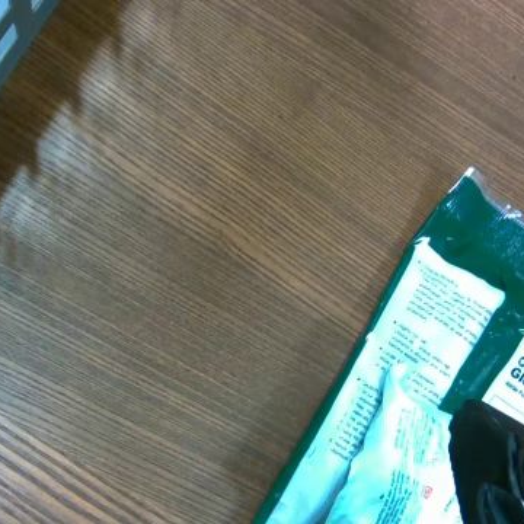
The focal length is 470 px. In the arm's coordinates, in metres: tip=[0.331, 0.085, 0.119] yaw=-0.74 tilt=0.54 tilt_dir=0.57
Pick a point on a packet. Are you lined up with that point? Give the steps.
Packet: at (505, 319)
Going straight down, the gripper lands at: (159, 351)
Gap right in the picture ≈ 0.177 m
Gap up in the picture ≈ 0.015 m
Picture right, in the arm's axes = (cos(yaw), sin(yaw)) = (cos(-0.74), sin(-0.74)) = (0.738, -0.674)
Picture up, in the arm's axes = (-sin(yaw), cos(yaw)) = (0.674, 0.738)
Move = gap right * picture right + gap up * picture up = 0.177 * (0.738, -0.674) + 0.015 * (0.674, 0.738) = (0.141, -0.108) m
Target = tip + move = (0.331, 0.085) + (0.141, -0.108) = (0.472, -0.023) m
Length of the move = sqrt(0.141^2 + (-0.108)^2) = 0.178 m
Lined up (within 0.02 m)? 0.178 >= 0.02, so no
